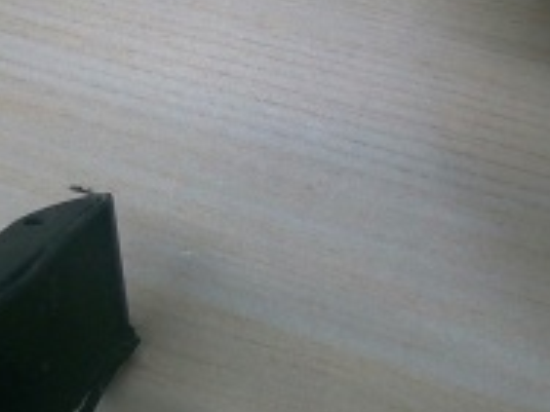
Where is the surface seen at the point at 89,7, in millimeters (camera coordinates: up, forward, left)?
(39, 130, 36)

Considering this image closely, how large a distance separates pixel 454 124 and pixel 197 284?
52 millimetres

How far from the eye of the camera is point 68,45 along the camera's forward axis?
0.127 metres

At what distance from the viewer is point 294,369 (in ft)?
0.320

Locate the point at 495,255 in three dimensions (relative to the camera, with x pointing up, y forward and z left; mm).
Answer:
(-8, 99, -36)

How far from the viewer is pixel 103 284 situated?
0.081 m

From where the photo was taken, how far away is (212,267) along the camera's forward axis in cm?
10.6

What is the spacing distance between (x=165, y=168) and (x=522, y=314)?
6.4 cm

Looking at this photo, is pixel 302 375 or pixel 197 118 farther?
pixel 197 118

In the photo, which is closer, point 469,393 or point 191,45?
point 469,393

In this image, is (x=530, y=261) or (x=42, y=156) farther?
(x=42, y=156)

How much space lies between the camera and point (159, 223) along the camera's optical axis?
0.110 m

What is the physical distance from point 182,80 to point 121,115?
1.3 centimetres

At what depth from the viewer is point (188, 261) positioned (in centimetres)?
10.6

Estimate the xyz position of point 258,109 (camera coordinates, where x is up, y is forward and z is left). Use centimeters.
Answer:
(1.8, 11.6, 0.3)

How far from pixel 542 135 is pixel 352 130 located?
0.034 m

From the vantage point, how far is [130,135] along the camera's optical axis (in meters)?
0.117

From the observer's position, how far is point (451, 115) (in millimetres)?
110

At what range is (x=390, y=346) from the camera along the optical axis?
0.096 m

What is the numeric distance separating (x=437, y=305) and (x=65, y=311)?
54 mm
